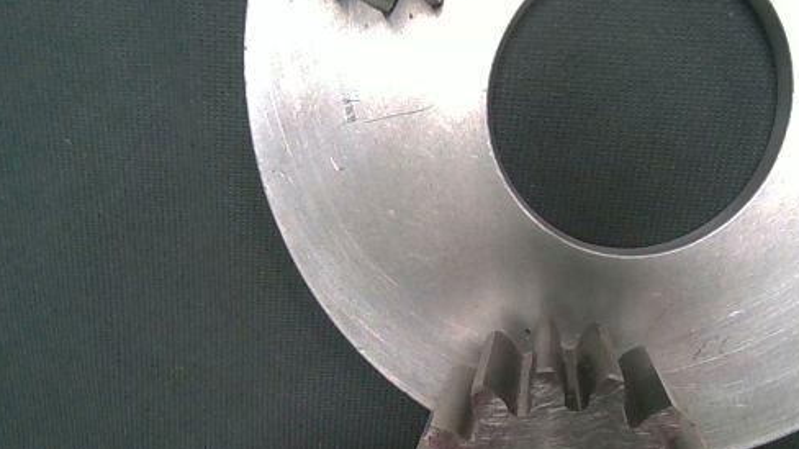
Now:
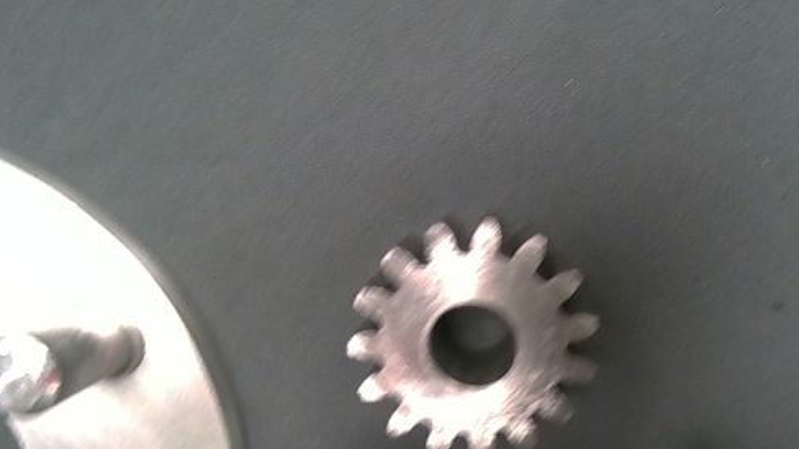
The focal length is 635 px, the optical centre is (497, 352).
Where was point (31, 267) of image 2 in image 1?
out of view
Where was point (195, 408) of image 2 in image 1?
out of view
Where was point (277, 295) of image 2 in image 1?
out of view
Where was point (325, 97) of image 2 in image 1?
out of view
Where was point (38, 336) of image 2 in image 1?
out of view
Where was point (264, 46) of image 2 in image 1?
out of view
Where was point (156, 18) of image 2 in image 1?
out of view
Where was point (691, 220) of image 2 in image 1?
out of view
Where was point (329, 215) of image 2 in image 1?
out of view
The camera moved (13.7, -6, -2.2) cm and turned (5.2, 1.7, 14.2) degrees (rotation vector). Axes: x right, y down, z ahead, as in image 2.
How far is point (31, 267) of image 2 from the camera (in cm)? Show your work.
Same point in image 1: out of view, so can't triangulate
Estimated depth ≈ 12.3 cm
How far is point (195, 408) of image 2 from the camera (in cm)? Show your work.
Same point in image 1: out of view, so can't triangulate
Estimated depth ≈ 13.0 cm
